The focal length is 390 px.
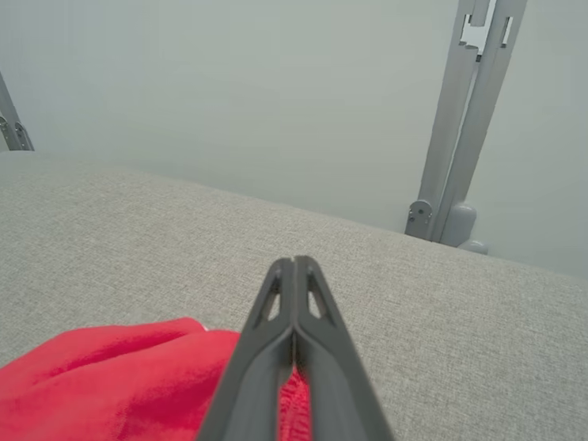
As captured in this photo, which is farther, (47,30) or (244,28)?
(47,30)

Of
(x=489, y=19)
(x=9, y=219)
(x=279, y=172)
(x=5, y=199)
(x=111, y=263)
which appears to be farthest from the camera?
(x=279, y=172)

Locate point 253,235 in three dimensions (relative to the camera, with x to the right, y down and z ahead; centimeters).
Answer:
(-3.5, 1.3, 33.7)

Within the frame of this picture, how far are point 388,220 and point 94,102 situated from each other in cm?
66.4

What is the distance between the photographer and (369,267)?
1.005 ft

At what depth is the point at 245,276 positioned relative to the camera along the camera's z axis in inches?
11.34

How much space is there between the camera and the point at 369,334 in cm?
24.4

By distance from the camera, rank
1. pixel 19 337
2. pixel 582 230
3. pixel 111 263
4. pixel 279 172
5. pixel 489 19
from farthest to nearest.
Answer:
pixel 279 172 → pixel 582 230 → pixel 489 19 → pixel 111 263 → pixel 19 337

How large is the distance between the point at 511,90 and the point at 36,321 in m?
0.58

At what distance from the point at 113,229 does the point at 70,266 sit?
0.175ft

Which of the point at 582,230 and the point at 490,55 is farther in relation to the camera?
the point at 582,230

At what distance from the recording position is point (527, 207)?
59.4 cm

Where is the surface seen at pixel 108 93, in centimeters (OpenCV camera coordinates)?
(-38.6, -26.4, 80.8)

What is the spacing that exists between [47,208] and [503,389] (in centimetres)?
40.3

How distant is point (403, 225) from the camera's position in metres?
0.68

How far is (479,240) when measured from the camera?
651mm

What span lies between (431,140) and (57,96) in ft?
2.66

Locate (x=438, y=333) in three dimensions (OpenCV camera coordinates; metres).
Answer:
(0.091, 0.072, 0.248)

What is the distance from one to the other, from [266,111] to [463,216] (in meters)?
0.37

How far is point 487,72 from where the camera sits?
0.53 meters

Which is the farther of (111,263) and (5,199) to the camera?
(5,199)

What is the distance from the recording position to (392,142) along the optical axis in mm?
616

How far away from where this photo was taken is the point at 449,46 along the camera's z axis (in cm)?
52.4
